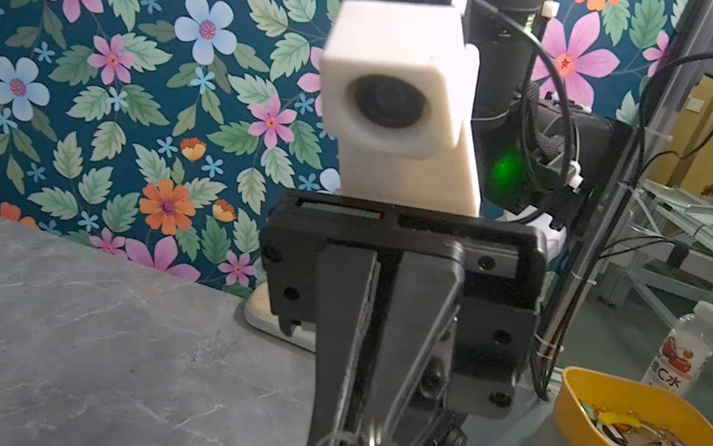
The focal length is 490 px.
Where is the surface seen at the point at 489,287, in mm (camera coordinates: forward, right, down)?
(177, 48, 22)

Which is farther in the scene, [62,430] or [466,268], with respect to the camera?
[62,430]

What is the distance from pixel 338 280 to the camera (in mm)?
159

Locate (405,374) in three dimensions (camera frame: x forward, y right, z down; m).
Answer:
(0.138, 0.014, 0.039)

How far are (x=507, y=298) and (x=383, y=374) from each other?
62mm

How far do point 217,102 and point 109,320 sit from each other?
313 mm

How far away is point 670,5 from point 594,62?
0.115m

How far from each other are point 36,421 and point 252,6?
51.8cm

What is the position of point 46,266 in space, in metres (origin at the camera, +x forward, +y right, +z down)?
(0.683, -0.415, 0.052)

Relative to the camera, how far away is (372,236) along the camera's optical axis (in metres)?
0.169

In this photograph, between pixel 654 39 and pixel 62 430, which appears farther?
pixel 654 39

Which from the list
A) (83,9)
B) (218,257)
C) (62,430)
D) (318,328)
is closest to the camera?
(318,328)

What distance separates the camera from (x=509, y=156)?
0.271m

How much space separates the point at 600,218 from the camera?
27.45 inches

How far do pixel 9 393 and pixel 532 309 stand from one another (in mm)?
539

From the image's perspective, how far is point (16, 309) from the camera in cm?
60.3

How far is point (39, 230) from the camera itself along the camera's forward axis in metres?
0.750

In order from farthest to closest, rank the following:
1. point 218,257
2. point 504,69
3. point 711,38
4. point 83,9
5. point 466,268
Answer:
point 218,257, point 83,9, point 711,38, point 504,69, point 466,268

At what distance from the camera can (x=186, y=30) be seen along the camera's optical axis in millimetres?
693

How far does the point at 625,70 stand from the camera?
65.8 cm

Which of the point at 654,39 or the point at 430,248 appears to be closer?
the point at 430,248

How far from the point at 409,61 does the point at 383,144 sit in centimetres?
2.7

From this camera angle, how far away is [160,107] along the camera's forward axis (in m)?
0.738
